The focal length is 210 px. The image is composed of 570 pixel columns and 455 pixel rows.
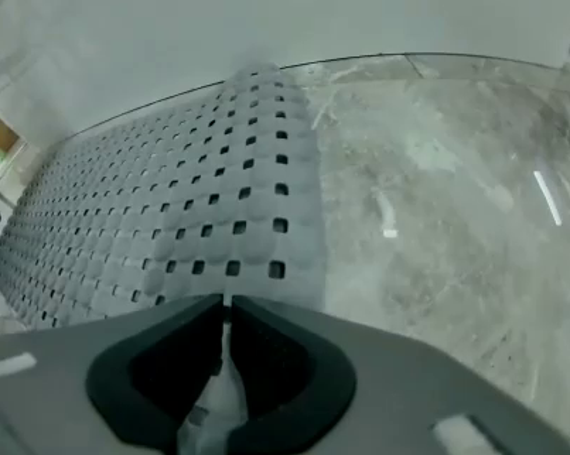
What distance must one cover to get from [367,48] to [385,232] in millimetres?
253

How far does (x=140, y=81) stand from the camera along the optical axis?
10.26 inches

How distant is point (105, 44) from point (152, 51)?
0.309 ft

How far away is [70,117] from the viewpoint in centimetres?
31.0

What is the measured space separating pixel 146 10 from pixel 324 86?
274 mm

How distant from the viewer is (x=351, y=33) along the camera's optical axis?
214mm

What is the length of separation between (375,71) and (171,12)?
0.284 meters

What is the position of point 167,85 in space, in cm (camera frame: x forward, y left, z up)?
(27.5, 19.0, 24.3)

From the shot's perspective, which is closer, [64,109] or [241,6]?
[241,6]

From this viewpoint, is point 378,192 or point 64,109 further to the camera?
point 64,109

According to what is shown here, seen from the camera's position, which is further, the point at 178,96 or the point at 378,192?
the point at 178,96

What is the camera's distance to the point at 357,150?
0.185m

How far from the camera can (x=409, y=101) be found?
0.197 metres

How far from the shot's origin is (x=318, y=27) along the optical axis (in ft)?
0.687

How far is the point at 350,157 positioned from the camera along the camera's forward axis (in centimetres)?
18.3

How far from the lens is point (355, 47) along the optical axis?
0.760 ft

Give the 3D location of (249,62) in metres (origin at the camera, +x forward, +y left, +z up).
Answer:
(0.252, 0.040, 0.237)

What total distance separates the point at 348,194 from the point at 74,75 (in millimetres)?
531

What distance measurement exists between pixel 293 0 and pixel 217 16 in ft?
0.335

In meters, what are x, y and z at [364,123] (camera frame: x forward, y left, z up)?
(0.194, -0.081, 0.097)

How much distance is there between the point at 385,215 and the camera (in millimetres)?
160
